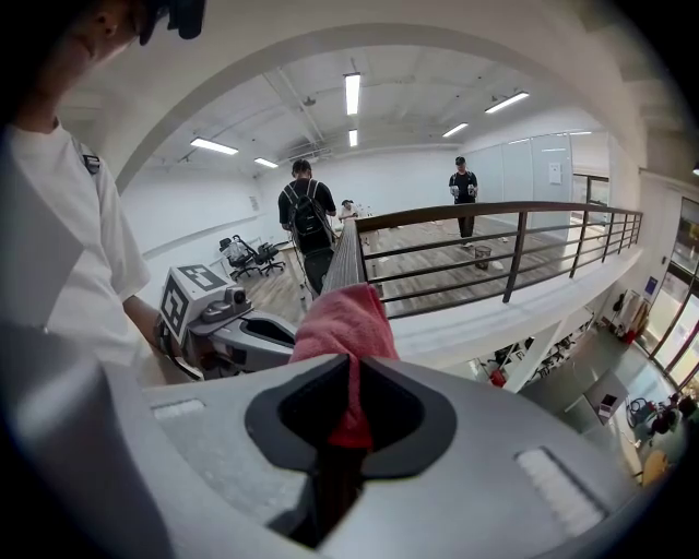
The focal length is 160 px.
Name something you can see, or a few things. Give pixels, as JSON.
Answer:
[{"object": "backpack", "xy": [309, 224]}]

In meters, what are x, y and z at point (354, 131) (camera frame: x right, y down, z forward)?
(0.013, -3.338, 3.108)

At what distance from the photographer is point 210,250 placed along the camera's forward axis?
10.580ft

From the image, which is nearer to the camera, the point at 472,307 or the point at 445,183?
the point at 472,307

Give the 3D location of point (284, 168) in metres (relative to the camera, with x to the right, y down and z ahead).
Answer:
(-2.422, -3.767, 4.962)

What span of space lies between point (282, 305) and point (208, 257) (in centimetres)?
280.6

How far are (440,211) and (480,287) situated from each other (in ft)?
4.485

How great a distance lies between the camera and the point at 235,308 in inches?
7.05

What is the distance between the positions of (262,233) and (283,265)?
264.6 cm

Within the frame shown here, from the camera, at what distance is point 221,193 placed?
3.529 meters

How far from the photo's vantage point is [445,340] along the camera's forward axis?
3.389ft

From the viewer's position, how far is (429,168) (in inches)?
195.27

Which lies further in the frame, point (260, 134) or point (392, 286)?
point (260, 134)

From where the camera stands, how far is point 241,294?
7.50 inches

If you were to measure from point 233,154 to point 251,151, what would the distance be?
53.4 cm

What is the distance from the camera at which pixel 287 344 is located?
0.524 ft

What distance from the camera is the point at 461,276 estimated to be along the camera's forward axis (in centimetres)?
185.9

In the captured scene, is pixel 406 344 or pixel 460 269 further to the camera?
pixel 460 269
